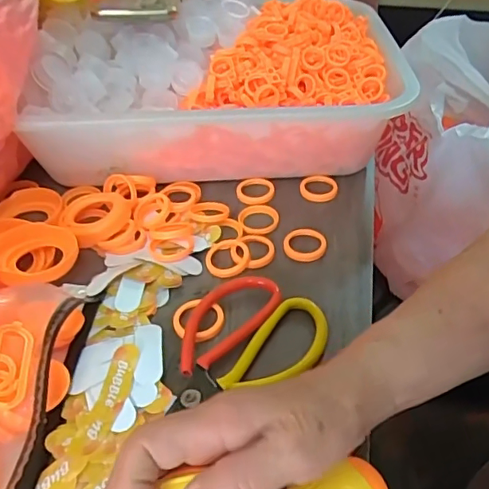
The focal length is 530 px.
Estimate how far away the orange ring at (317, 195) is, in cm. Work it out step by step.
Edge pixels: (299, 189), (338, 189)
Real span ≈ 3.7 cm
Span in the image = 338 - 299 = 39 px
Distance = focal length × real span / span in the image = 530 × 3.7 / 39 = 50.3 cm
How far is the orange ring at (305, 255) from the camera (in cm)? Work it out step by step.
Edge pixels: (282, 245), (327, 245)
Real span ≈ 3.7 cm
Span in the image = 327 - 282 = 45 px
Distance = focal length × real span / span in the image = 530 × 3.7 / 45 = 43.6 cm
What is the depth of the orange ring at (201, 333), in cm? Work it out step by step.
Edge pixels: (171, 321), (224, 320)
Real span ≈ 3.7 cm
Span in the image = √((224 - 171)² + (321 - 320)²) = 53 px
Distance = focal length × real span / span in the image = 530 × 3.7 / 53 = 37.0 cm
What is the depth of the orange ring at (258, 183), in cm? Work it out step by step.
Edge pixels: (235, 191), (274, 191)
Real span ≈ 3.6 cm
Span in the image = 274 - 235 = 39 px
Distance = focal length × real span / span in the image = 530 × 3.6 / 39 = 48.9 cm
